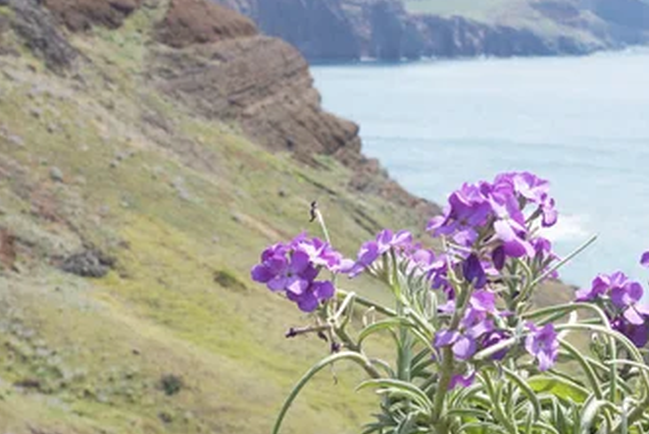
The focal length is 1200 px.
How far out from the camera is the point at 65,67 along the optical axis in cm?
7729

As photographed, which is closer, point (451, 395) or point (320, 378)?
point (451, 395)

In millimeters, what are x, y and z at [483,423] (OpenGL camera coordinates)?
(664, -861, -4992)

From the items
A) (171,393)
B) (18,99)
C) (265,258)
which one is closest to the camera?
(265,258)

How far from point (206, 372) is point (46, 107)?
25906 mm

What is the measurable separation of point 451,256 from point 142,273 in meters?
53.4

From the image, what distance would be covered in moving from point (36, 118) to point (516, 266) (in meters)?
62.1

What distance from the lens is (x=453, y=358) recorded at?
181 inches

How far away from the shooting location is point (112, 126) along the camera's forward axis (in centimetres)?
7089

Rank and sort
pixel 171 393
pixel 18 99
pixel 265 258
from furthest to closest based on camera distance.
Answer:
1. pixel 18 99
2. pixel 171 393
3. pixel 265 258

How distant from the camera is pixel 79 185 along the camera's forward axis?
203 feet

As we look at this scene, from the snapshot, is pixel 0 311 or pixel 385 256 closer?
pixel 385 256

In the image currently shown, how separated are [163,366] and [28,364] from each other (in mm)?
5285

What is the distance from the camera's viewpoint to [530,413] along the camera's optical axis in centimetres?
509

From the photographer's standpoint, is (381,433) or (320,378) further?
(320,378)

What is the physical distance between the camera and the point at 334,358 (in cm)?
458

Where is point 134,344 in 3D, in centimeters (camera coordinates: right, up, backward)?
(-744, -499, -4688)

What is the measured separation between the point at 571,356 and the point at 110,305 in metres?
48.0

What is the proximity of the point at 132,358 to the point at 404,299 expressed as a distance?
41949 mm

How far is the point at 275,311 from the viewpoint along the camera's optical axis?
6011 centimetres

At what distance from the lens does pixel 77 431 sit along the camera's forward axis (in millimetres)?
37609

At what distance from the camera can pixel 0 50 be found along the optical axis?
7333 cm

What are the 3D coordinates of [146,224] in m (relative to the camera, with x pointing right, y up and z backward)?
(-9.35, -0.41, -62.88)
